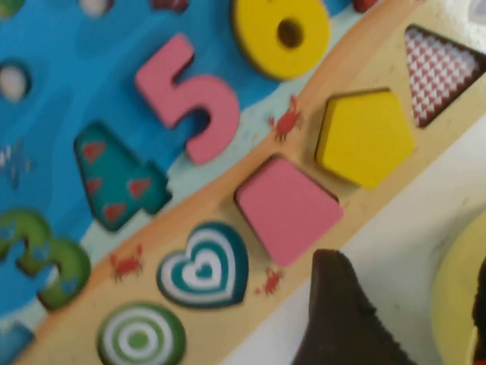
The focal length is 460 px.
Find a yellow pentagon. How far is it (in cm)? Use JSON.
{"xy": [364, 137], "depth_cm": 16.9}
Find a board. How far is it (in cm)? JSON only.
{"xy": [92, 53], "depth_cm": 15.9}
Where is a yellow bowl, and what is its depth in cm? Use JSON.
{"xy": [456, 304], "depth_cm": 16.9}
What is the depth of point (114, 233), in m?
0.17
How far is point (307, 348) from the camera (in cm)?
6.8
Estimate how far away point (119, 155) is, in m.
0.17
